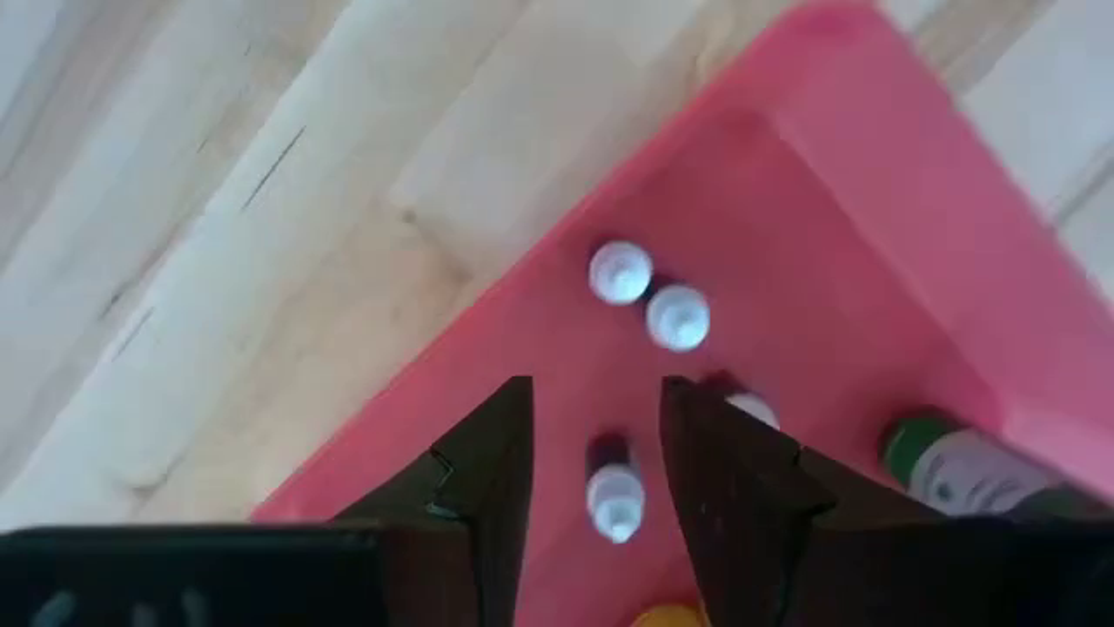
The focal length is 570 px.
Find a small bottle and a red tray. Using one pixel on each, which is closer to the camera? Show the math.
Small bottle: at (620, 267), depth ≈ 16.1 cm
Red tray: at (818, 197), depth ≈ 19.5 cm
Comparison: 16.1 < 19.5
Answer: small bottle
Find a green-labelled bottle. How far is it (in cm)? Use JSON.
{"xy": [972, 479], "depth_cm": 16.7}
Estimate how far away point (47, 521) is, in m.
0.224
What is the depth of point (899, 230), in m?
0.196
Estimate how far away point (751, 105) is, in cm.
18.9
